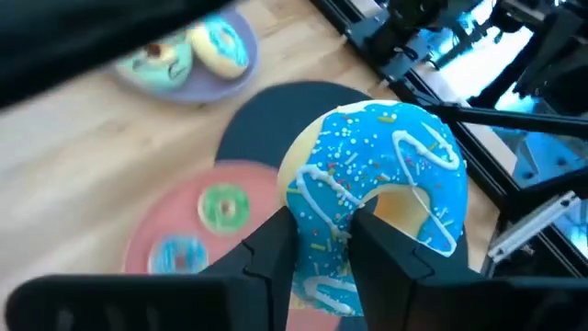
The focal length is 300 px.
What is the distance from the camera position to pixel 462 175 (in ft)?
0.353

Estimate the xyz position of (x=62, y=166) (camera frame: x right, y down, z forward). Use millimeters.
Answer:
(-207, -1, 259)

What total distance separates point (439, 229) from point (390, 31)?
47.0 centimetres

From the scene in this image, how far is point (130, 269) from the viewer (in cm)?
23.1

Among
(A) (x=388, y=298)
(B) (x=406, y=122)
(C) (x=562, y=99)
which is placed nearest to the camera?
(A) (x=388, y=298)

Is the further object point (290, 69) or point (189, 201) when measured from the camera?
point (290, 69)

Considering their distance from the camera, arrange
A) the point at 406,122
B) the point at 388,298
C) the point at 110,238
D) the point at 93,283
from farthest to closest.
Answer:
1. the point at 110,238
2. the point at 406,122
3. the point at 388,298
4. the point at 93,283

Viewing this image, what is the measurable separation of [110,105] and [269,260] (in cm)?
31.1

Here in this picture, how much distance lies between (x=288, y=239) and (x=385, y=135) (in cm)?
4.8

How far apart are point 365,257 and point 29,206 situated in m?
0.281

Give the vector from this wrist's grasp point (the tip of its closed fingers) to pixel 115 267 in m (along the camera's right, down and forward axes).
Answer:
(-0.161, 0.063, 0.137)

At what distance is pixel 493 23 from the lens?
1.117 feet

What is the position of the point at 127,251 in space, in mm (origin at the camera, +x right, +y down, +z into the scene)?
(-133, 65, 231)

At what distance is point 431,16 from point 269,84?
26.1 cm

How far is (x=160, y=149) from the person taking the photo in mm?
305

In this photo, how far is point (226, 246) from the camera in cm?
28.4

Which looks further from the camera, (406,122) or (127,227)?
(127,227)

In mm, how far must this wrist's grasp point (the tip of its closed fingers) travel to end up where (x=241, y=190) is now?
202

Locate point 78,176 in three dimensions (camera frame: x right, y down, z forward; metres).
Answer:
(-0.194, 0.007, 0.262)

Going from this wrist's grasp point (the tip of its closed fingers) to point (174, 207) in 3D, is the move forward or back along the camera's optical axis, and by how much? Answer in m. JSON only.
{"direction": "forward", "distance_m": 0.161}

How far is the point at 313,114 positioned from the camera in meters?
0.423

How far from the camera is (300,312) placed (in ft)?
0.932

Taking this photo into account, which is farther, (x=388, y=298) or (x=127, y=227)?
(x=127, y=227)

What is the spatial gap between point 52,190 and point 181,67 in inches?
6.47

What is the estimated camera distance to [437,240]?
10.7 centimetres

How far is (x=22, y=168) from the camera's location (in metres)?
0.246

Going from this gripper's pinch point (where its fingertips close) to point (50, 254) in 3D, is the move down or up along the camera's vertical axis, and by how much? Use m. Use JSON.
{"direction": "down", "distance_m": 0.048}
